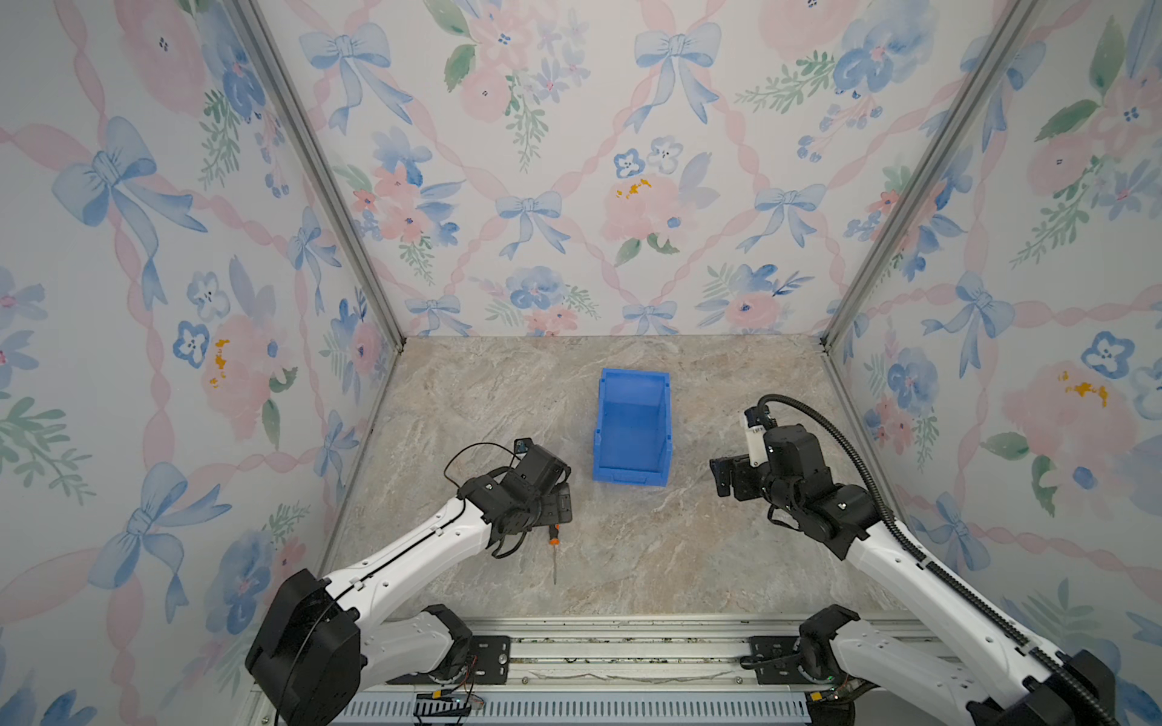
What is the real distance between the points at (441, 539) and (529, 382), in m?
0.65
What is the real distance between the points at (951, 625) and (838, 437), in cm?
20.8
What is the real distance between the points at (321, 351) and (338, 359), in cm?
6.6
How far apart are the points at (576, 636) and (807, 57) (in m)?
1.07
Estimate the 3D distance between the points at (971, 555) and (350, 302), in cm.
135.0
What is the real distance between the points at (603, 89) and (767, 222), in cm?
44.8
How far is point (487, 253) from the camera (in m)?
1.06
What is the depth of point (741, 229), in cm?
101.4
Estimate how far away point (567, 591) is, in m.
0.83
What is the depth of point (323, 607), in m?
0.44
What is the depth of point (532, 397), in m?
1.10
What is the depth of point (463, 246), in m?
1.04
